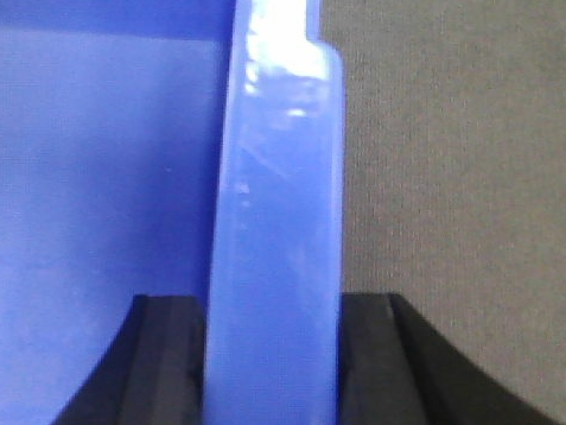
<question>How far from the camera would you say the spot at (449, 205) is, in centimeters?</question>
<answer>37.2</answer>
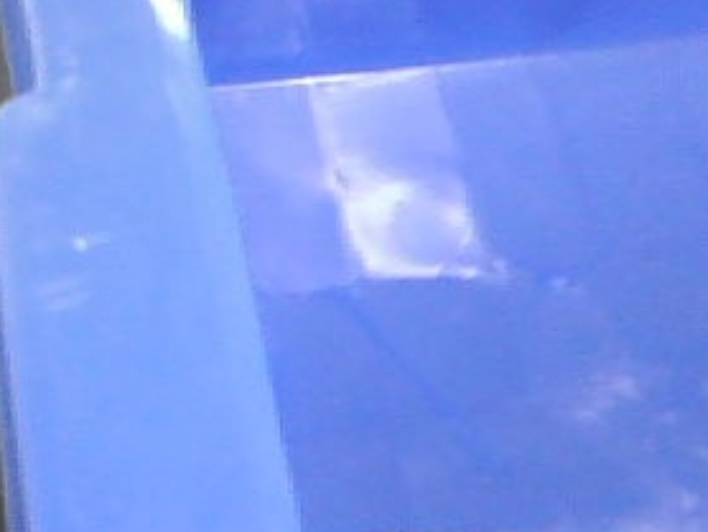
<question>How far from the camera would you say the spot at (589, 518) is, in centimeters?</question>
<answer>29.5</answer>
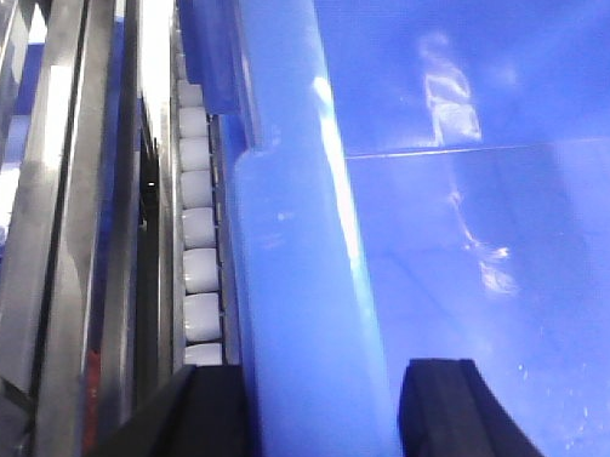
<question>How far from the camera would you say the spot at (375, 221) is, in centimeters?</question>
<answer>31.4</answer>
